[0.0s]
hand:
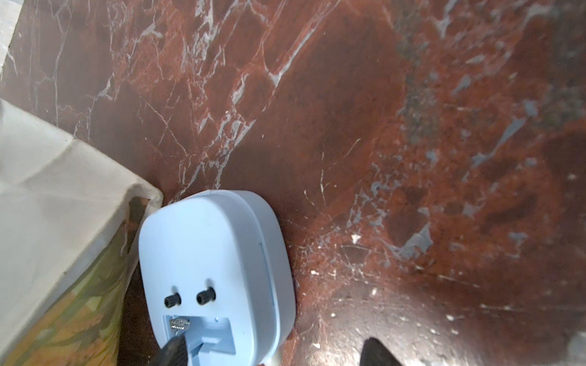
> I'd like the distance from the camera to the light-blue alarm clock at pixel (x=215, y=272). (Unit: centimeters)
12.2 cm
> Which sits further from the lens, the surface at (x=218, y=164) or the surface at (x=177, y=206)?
the surface at (x=218, y=164)
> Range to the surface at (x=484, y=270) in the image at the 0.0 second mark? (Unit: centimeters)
10.4 cm
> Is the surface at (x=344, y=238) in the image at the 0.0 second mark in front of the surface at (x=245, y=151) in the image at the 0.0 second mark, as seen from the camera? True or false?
true
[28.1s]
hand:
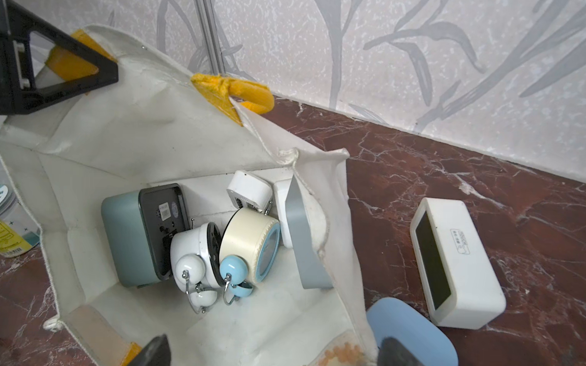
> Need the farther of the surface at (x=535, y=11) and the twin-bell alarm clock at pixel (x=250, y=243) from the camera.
the surface at (x=535, y=11)
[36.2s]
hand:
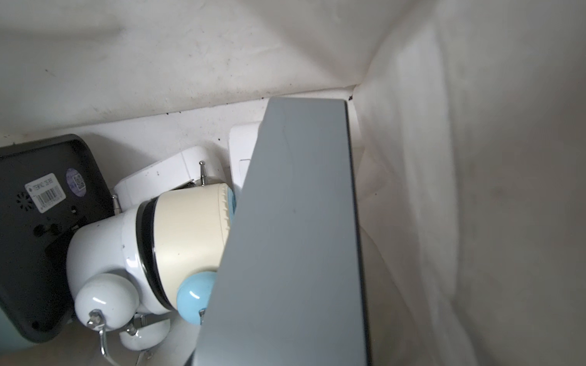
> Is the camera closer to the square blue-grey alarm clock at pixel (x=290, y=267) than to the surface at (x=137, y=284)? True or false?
true
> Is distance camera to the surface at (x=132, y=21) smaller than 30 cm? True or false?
true
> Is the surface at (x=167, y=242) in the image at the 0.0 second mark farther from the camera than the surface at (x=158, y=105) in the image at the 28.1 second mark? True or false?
false
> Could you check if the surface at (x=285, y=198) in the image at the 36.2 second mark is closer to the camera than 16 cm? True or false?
true
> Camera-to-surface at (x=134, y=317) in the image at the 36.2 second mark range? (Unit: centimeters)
14.0 cm
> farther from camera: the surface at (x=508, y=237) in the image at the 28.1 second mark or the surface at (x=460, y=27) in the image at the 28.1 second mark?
the surface at (x=460, y=27) in the image at the 28.1 second mark
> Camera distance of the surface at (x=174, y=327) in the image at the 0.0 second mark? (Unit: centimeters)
14.5 cm
